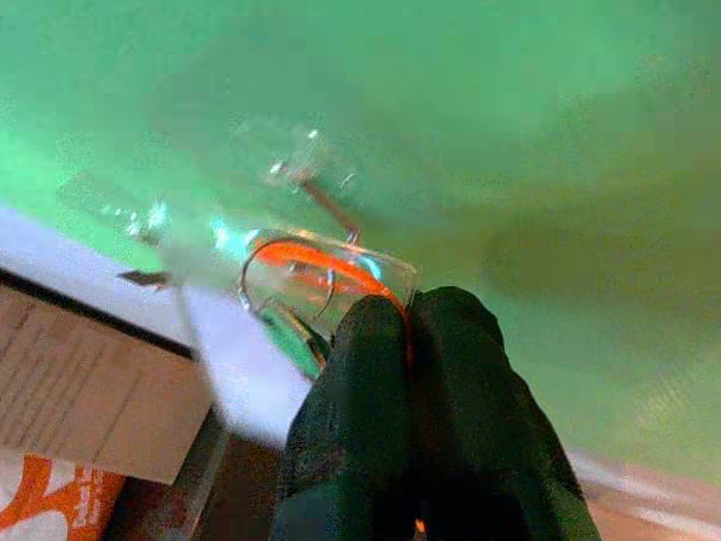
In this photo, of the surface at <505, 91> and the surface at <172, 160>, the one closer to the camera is the surface at <505, 91>.
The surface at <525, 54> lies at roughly 62 millimeters from the camera.
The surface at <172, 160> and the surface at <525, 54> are 94 millimeters apart.
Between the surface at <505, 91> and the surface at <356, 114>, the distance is 26 millimeters.
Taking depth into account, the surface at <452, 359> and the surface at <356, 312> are 22 millimeters apart.
